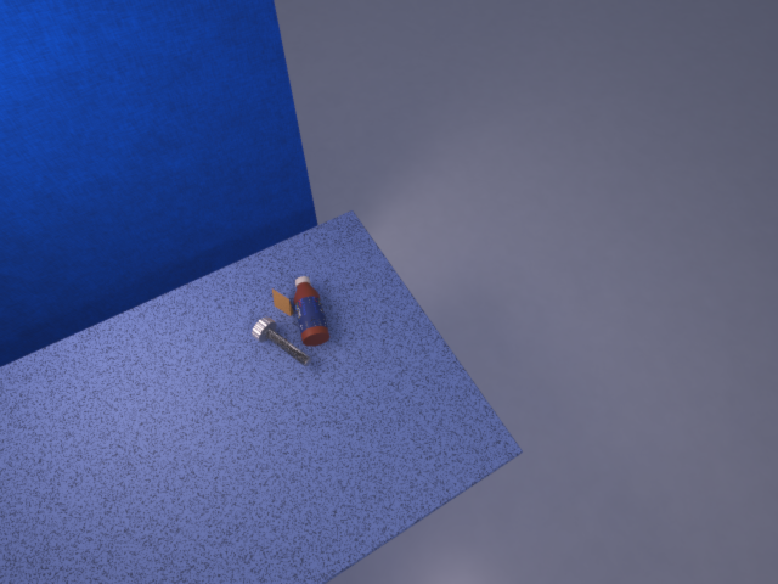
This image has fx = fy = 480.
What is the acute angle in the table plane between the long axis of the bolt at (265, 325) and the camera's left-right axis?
37 degrees.
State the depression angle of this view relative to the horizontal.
60 degrees.
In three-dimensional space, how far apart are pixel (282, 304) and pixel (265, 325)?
7 centimetres.
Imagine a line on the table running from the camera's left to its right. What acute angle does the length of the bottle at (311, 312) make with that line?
74 degrees.
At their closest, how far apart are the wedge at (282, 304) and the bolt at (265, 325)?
4 centimetres.
